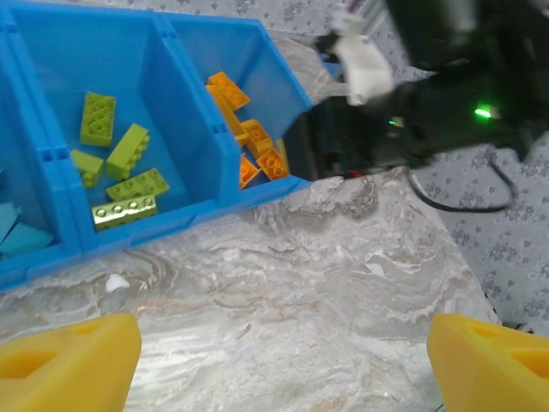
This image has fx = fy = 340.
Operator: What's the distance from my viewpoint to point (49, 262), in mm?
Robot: around 276 millimetres
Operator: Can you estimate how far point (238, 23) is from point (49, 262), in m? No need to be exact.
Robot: around 0.37 metres
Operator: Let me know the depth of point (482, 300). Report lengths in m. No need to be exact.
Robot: around 0.60 metres
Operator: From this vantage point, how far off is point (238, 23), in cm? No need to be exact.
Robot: around 45 centimetres
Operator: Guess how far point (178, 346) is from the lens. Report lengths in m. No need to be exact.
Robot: around 0.34 metres
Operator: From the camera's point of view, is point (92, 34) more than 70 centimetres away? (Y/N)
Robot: N
